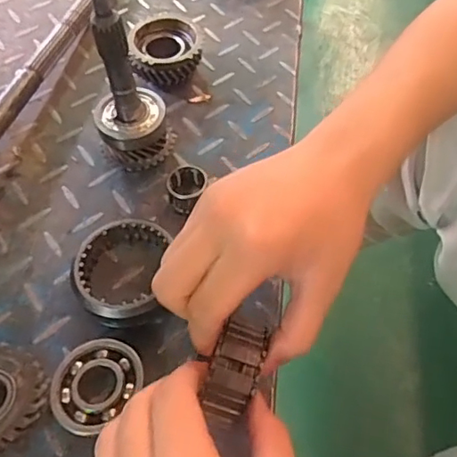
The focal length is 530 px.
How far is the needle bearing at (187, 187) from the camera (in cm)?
38.8
